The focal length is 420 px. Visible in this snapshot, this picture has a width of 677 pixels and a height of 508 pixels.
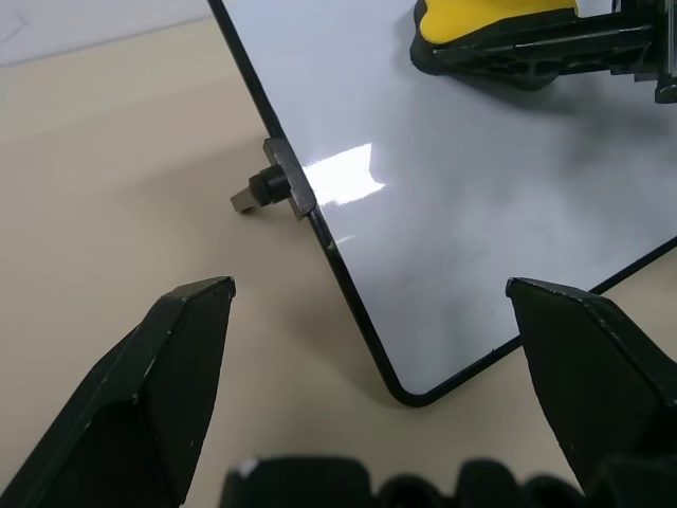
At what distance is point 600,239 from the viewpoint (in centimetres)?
17.5

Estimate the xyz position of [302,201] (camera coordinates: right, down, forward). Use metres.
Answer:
(-0.013, -0.019, 0.147)

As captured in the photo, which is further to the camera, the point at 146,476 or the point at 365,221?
the point at 365,221

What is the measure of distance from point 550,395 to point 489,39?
13.2 centimetres

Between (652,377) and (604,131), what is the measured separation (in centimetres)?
15.4

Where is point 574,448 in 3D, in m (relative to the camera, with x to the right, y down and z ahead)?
(0.043, 0.035, 0.074)

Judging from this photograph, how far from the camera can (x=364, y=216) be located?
0.15 m

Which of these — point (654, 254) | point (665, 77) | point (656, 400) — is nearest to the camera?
point (656, 400)

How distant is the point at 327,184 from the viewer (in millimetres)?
150

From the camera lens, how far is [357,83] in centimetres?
15.7

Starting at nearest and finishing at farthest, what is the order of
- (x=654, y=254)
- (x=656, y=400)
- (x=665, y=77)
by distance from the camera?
(x=656, y=400), (x=665, y=77), (x=654, y=254)

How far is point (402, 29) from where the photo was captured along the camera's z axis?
16.4 centimetres

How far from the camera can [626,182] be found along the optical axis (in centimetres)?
18.0

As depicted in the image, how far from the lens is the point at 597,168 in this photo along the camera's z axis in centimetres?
17.7

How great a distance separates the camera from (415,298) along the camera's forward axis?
153 millimetres

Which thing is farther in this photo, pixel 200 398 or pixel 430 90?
pixel 430 90

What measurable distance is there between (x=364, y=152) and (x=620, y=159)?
0.384 ft

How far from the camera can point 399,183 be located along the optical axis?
0.16m

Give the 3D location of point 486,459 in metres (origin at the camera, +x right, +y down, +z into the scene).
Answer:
(0.021, 0.030, 0.060)

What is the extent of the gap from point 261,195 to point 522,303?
0.09 metres

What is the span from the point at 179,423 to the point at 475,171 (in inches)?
5.45

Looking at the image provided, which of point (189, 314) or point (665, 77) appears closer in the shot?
point (189, 314)

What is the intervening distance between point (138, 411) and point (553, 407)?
7.6 cm
